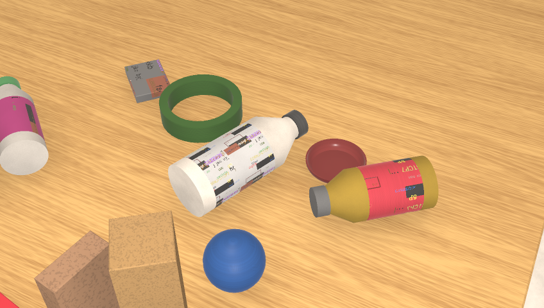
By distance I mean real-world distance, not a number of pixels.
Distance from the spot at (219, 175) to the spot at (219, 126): 11.0 cm
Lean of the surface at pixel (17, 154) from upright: 0°
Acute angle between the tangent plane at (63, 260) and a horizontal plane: 0°
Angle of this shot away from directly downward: 46°
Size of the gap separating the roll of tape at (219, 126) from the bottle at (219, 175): 3.2 cm
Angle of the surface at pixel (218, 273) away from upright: 25°
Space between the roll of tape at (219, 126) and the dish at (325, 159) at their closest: 9.5 cm
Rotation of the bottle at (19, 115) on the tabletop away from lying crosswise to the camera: 66°
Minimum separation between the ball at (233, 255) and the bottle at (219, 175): 4.0 cm
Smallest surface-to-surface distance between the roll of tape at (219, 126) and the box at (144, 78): 0.6 cm
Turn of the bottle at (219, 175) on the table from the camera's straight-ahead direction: 48°
